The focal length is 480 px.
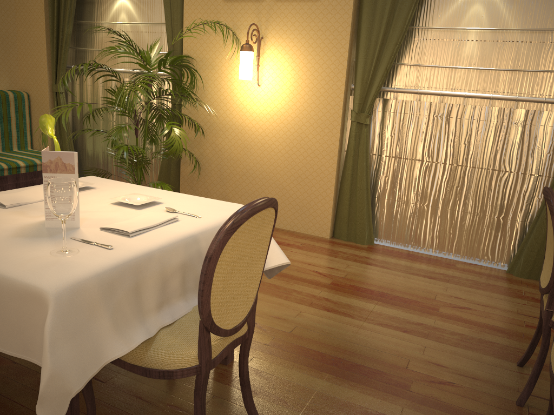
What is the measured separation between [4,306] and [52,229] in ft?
1.36

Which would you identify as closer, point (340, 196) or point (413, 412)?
point (413, 412)

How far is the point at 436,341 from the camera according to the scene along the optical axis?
2629mm

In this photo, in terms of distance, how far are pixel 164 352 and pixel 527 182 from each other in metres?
3.20

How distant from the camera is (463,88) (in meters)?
3.80

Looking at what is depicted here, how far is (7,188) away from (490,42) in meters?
4.65

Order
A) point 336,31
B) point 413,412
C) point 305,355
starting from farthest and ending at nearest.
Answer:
point 336,31 → point 305,355 → point 413,412

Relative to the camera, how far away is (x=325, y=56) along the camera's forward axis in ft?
13.1

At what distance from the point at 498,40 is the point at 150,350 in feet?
11.2

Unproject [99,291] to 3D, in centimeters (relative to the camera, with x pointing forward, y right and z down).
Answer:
(137, -51, 24)

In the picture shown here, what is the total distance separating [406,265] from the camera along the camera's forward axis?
3.76m

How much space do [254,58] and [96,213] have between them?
2.78 metres

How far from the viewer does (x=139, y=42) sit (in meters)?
5.08

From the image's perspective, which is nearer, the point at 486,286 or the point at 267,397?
the point at 267,397

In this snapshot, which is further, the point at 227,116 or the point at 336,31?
the point at 227,116

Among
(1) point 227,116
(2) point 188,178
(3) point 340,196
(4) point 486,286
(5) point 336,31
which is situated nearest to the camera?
(4) point 486,286

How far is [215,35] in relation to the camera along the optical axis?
441 cm

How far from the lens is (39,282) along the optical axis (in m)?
1.27

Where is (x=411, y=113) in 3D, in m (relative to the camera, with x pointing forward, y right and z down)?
(3.96, 1.11, -0.78)

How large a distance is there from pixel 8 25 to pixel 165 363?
5391 mm

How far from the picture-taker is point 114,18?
5157 mm

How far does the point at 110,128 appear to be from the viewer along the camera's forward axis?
542cm

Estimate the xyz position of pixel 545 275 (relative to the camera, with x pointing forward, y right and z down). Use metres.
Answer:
(2.14, 1.20, 0.31)
